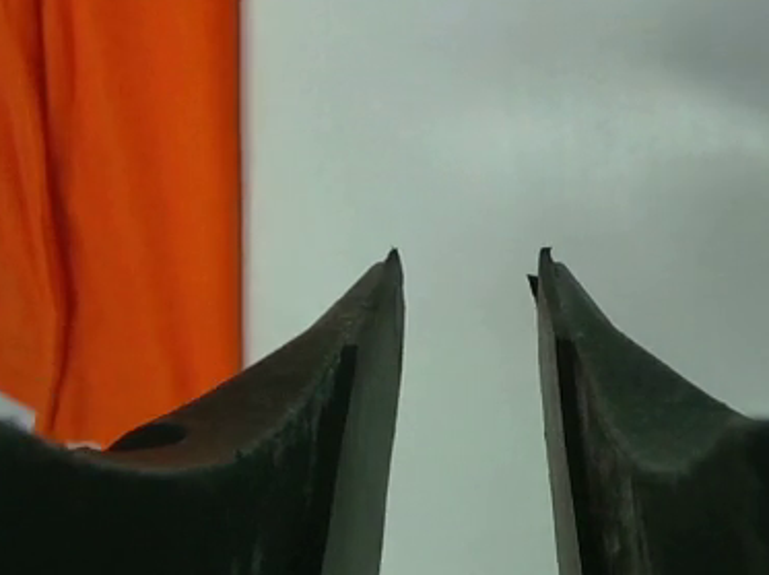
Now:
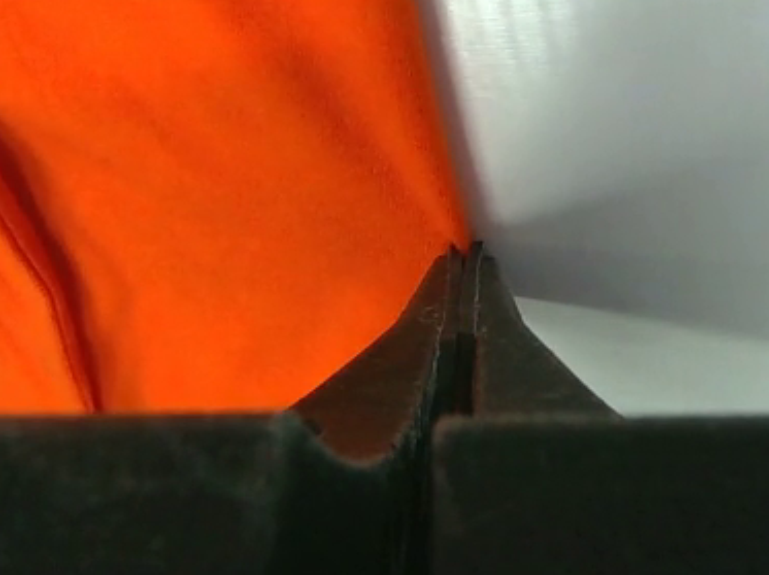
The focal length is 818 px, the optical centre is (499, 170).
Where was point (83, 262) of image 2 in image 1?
[193, 328]
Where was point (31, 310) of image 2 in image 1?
[159, 353]
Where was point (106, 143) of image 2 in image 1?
[217, 264]
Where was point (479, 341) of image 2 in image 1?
on the gripper
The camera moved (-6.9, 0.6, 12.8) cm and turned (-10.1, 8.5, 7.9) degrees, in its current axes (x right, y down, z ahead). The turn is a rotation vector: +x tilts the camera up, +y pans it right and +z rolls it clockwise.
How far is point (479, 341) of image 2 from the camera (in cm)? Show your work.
Match in image 1: it moves with the camera, so can't triangulate
Depth ≈ 10.5 cm
